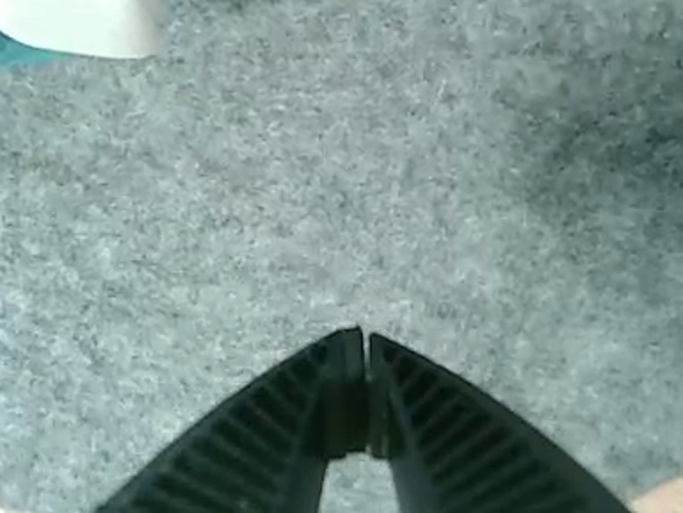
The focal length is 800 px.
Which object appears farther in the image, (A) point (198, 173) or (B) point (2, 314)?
(B) point (2, 314)

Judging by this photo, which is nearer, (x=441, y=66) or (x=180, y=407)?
(x=441, y=66)

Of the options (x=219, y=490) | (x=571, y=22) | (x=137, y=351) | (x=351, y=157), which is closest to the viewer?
(x=219, y=490)

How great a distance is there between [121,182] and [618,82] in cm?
12.0

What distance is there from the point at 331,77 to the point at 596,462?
10.8 centimetres

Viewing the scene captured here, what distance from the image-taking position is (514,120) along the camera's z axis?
6.81 inches

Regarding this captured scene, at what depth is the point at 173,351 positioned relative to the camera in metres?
0.210

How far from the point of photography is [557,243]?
17.7cm

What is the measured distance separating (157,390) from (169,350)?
1.2 centimetres

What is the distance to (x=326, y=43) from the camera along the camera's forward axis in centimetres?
18.0

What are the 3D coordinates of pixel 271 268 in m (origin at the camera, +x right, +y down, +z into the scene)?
(-0.017, 0.003, 0.197)

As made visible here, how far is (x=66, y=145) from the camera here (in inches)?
7.99

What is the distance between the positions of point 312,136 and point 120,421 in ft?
0.305

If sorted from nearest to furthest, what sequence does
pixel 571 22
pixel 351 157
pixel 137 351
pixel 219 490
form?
1. pixel 219 490
2. pixel 571 22
3. pixel 351 157
4. pixel 137 351

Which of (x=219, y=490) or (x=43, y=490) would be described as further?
(x=43, y=490)

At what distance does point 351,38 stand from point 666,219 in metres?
0.080

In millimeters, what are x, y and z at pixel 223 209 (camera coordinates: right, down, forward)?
(-28, -11, 197)

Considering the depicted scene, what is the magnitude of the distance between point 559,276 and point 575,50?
5.0 centimetres

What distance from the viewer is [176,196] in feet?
0.653

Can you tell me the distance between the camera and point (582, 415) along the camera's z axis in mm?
185

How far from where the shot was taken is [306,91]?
0.603 ft

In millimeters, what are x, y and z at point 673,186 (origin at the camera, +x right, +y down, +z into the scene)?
(71, -15, 168)

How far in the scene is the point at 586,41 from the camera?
16.5cm
